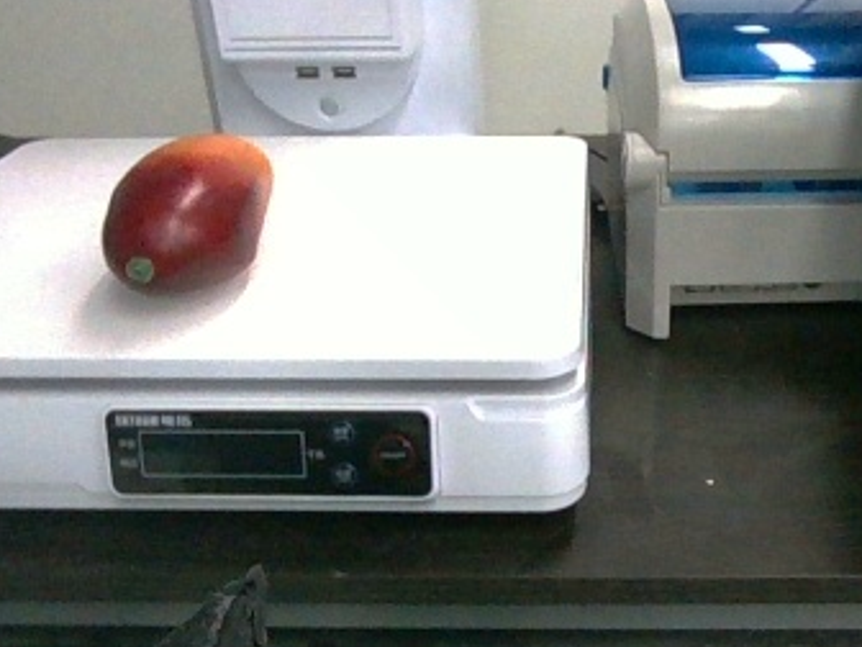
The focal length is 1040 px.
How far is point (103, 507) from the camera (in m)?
0.423
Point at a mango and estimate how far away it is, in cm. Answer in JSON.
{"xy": [183, 209], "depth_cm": 41.7}
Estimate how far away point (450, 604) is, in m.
0.424
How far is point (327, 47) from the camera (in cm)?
65.5
